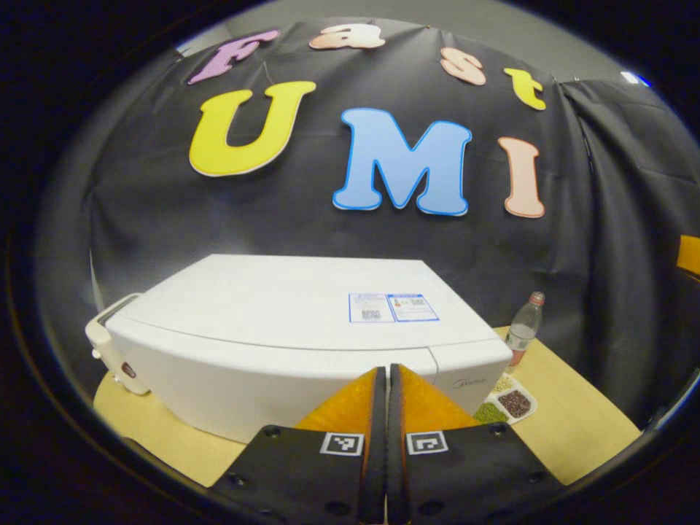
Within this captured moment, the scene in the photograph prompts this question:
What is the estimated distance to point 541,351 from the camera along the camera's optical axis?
438mm

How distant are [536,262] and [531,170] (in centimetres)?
35.2

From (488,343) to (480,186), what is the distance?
0.562m

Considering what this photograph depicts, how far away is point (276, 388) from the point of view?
0.500ft

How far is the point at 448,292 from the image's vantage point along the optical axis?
27.2 cm

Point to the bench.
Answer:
[572, 422]

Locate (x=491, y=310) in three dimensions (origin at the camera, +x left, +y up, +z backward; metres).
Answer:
(-0.451, -0.178, -0.634)

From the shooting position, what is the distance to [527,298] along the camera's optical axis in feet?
1.992

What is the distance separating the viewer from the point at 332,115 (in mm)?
477

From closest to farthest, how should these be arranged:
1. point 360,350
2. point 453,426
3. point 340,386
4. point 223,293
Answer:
point 453,426
point 340,386
point 360,350
point 223,293

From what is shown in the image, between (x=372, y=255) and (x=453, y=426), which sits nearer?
(x=453, y=426)

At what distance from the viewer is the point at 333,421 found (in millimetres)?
82

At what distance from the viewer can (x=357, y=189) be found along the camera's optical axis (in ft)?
1.773

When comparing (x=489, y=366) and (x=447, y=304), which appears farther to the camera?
(x=447, y=304)

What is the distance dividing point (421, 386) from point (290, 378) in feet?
0.308

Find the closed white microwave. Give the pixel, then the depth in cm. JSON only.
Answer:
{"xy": [294, 327], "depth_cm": 19.9}

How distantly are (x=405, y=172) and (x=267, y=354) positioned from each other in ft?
1.782

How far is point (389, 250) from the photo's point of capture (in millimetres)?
588

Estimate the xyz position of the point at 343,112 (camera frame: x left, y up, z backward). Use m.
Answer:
(0.033, 0.431, -0.478)
